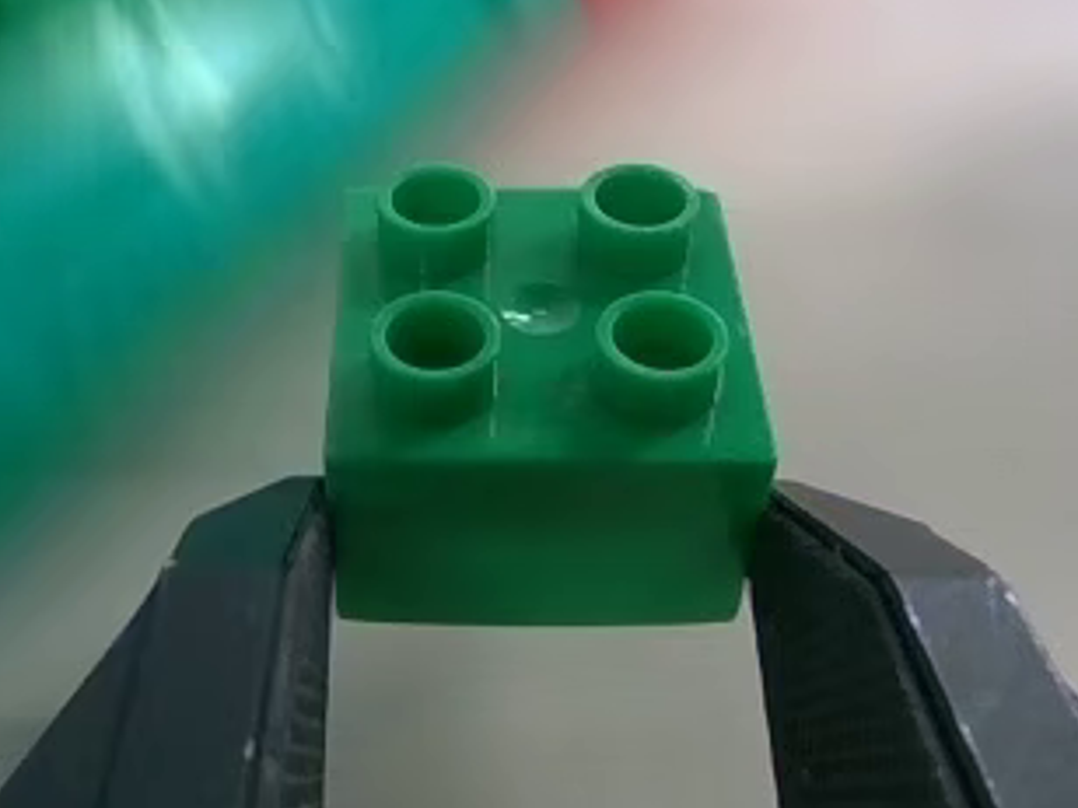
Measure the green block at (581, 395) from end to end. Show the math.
Physical size ≈ 3.2 cm
Edge pixels: (330, 395), (764, 395)
Size in pixels = 764 - 330 = 434 px
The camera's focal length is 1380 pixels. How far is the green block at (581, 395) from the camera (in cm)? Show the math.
Depth = focal length · physical size / size in pixels = 1380 · 3.2 / 434 = 10.2 cm
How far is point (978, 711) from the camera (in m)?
0.068
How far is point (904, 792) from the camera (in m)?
0.070
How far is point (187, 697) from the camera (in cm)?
7.2
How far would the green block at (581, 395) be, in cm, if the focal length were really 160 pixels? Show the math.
Depth = focal length · physical size / size in pixels = 160 · 3.2 / 434 = 1.2 cm
